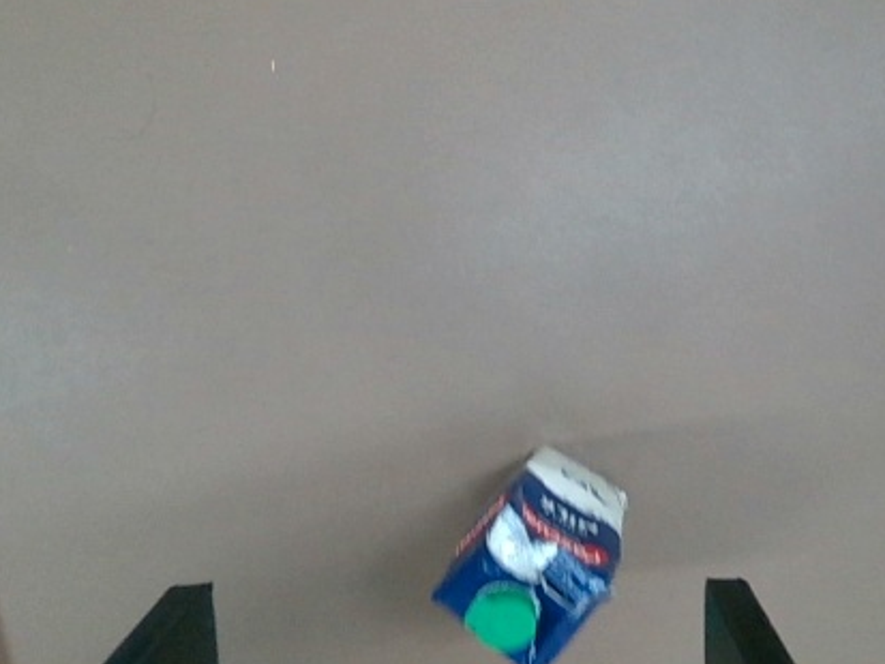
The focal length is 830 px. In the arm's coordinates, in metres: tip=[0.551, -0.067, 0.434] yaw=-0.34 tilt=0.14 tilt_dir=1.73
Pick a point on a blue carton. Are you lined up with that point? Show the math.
Blue carton: pixel (532, 568)
Spot straight below the gripper: (536, 377)
Gap right in the image ≈ 0.003 m
Gap up in the image ≈ -0.075 m
Image right, in the arm's axes = (cos(yaw), sin(yaw)) = (cos(-0.34), sin(-0.34)) = (0.943, -0.333)
Image up, in the arm's axes = (-sin(yaw), cos(yaw)) = (0.333, 0.943)
Move = gap right × image right + gap up × image up = 0.003 × (0.943, -0.333) + (-0.075) × (0.333, 0.943) = (-0.022, -0.072) m
Goal = tip + move = (0.551, -0.067) + (-0.022, -0.072) = (0.529, -0.139) m
Distance to move = √((-0.022)² + (-0.072)²) = 0.075 m
Lined up (within 0.02 m)? 0.075 ≥ 0.02, so no
